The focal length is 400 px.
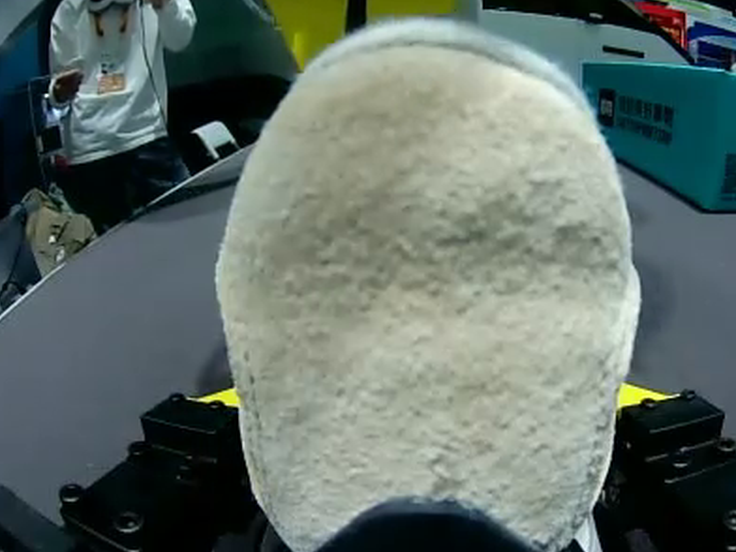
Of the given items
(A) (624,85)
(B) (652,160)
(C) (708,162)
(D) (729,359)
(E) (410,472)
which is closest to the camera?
(E) (410,472)

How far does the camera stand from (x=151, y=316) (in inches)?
8.87

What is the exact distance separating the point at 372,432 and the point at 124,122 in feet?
4.069

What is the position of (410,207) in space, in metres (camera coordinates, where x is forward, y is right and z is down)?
(0.047, 0.005, -0.008)

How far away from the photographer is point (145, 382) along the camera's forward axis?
0.172m

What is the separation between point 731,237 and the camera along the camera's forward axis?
0.743 feet

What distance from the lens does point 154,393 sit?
16.5 centimetres

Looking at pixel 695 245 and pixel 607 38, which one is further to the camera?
pixel 607 38

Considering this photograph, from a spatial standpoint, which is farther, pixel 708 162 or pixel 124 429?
pixel 708 162

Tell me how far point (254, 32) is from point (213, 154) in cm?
117.4

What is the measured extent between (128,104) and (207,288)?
3.412 feet

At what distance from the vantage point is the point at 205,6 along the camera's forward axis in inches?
85.84

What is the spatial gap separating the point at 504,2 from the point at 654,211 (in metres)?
2.412

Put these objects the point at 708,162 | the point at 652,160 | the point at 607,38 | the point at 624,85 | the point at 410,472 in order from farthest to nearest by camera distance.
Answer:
the point at 607,38
the point at 624,85
the point at 652,160
the point at 708,162
the point at 410,472

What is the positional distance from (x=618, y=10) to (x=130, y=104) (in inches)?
110.66

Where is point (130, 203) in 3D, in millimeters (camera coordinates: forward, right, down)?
(1070, -750, -199)

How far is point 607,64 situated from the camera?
0.436 metres

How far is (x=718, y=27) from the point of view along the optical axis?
293.9 centimetres

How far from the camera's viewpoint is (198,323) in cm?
21.4

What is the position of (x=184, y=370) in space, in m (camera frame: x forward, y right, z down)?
(0.179, -0.092, 0.048)

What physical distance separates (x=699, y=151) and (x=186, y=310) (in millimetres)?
453

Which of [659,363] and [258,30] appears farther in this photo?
[258,30]

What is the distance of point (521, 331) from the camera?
48 mm
